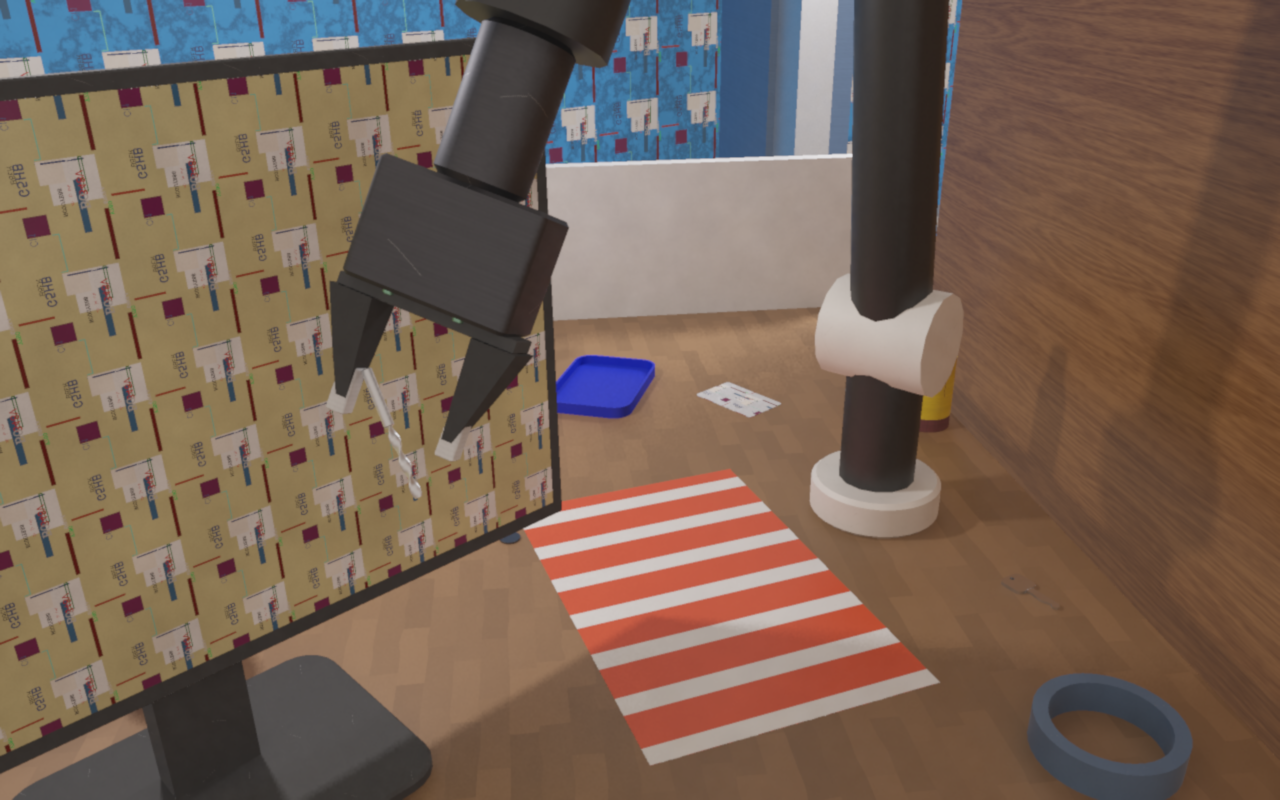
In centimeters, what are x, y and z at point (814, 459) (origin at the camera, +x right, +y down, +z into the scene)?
(17.9, 6.1, 106.2)

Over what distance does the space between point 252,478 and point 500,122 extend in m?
0.29

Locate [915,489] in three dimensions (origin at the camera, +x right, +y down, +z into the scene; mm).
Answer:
(248, 80, 932)

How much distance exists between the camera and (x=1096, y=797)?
0.64m

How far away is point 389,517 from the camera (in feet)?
2.22

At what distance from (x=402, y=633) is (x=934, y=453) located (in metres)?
0.57

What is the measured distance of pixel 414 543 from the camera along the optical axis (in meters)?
0.70

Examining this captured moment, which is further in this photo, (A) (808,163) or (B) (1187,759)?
(A) (808,163)

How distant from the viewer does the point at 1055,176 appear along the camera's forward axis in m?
1.15

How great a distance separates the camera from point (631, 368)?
1.28 metres

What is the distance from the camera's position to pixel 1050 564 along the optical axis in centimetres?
88.3

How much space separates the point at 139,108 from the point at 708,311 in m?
1.03

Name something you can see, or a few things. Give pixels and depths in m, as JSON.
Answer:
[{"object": "card", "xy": [739, 399], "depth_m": 1.199}]

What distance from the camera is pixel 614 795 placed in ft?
2.13

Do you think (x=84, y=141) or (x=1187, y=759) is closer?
(x=84, y=141)

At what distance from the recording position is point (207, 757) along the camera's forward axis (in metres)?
0.65

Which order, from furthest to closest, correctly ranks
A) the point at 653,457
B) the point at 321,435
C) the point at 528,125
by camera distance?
1. the point at 653,457
2. the point at 321,435
3. the point at 528,125

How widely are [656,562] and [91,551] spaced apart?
18.22 inches
